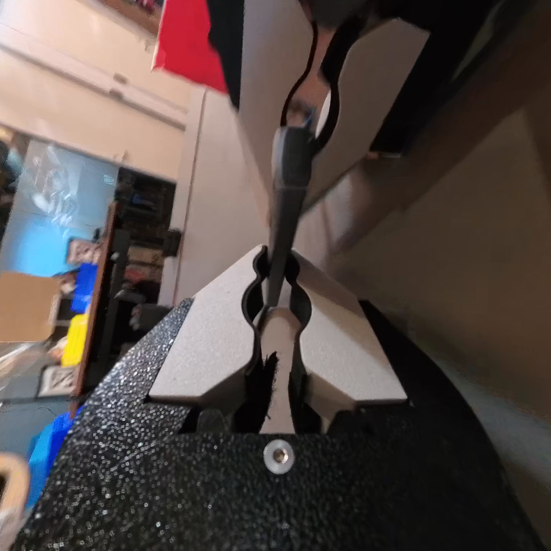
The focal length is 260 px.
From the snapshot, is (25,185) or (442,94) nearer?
(442,94)

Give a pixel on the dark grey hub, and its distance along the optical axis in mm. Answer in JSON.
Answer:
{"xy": [287, 201], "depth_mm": 72}

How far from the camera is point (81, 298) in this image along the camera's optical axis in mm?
1465

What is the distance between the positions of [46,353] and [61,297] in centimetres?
228.5

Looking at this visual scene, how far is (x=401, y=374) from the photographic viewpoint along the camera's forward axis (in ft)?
0.227

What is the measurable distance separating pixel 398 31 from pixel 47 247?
161.99 inches

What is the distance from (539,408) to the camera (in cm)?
7.3

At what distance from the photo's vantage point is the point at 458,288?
0.096m

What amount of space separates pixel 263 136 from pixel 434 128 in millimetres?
75

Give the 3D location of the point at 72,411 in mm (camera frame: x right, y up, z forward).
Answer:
(-1042, -701, 1336)

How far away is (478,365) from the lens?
0.087 m

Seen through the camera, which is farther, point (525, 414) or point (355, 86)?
point (355, 86)

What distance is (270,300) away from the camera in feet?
0.464

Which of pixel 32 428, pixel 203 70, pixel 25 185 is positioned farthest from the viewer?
pixel 25 185

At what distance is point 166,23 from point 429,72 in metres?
0.267

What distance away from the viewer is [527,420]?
75 mm

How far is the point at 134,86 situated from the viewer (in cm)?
380.0

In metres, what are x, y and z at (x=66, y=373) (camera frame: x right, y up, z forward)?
(-1.687, -0.792, 2.109)
